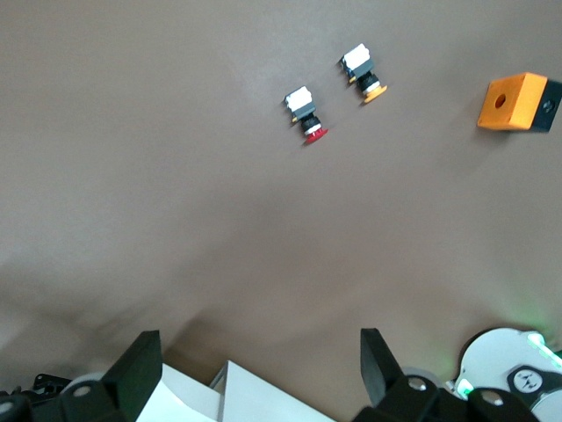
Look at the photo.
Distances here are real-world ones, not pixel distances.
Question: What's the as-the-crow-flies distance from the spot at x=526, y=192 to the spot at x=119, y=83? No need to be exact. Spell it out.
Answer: twenty-seven inches

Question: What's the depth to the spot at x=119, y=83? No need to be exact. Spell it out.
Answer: nineteen inches

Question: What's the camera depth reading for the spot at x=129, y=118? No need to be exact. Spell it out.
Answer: twenty inches

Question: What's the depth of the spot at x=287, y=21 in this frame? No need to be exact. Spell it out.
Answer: twenty inches

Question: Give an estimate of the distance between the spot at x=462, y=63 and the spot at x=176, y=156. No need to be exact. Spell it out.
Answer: nineteen inches

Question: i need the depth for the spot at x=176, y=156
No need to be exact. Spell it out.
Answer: twenty-one inches

